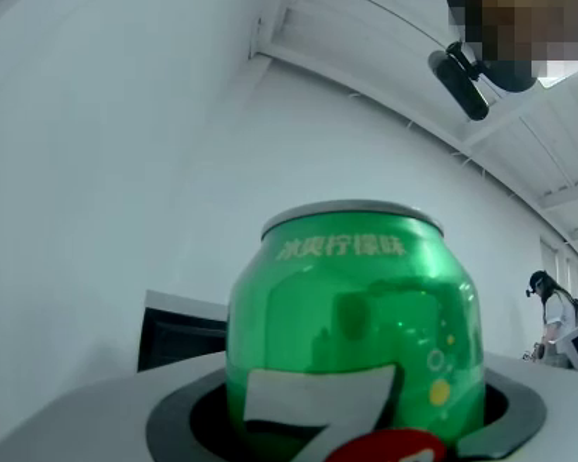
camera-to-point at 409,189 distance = 1.45 m
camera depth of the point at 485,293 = 1.33 m
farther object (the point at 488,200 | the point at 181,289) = the point at 488,200
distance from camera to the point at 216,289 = 1.08 m
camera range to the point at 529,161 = 1.34 m
